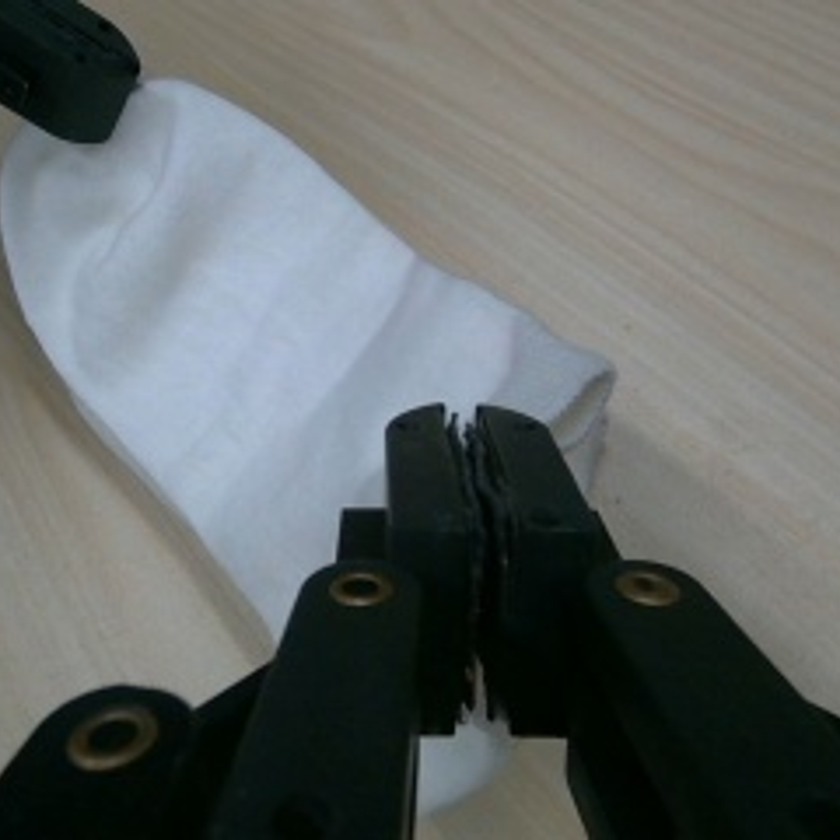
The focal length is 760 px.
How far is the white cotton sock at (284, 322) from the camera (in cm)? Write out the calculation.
Physical size ≈ 8.1 cm
Edge pixels: (128, 460), (386, 234)
Size in pixels = sqrt((386 - 128)^2 + (460 - 234)^2) = 343 px
Depth = focal length * physical size / size in pixels = 760 * 8.1 / 343 = 17.9 cm
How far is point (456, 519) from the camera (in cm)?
7.9
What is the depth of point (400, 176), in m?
0.235
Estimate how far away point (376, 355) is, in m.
0.169
